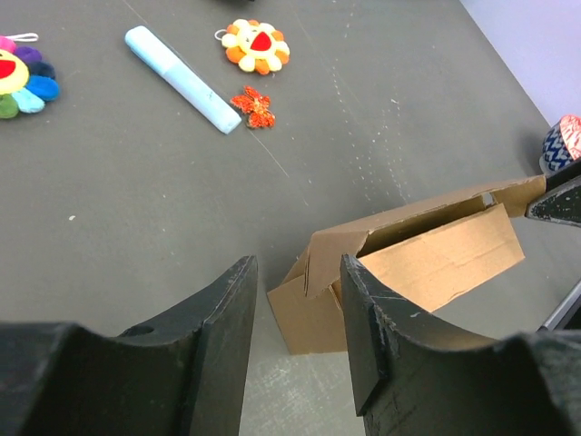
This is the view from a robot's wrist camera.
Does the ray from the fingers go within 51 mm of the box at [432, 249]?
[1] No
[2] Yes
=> 1
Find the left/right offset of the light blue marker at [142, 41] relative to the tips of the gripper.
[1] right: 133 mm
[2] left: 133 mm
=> 2
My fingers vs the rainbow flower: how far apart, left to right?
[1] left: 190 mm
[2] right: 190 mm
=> 1
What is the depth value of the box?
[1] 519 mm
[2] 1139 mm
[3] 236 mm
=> 3
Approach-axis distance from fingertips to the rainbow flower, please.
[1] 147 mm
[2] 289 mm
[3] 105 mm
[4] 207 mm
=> 1
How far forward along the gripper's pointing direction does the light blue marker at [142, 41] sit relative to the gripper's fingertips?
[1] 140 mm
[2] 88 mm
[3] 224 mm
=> 3
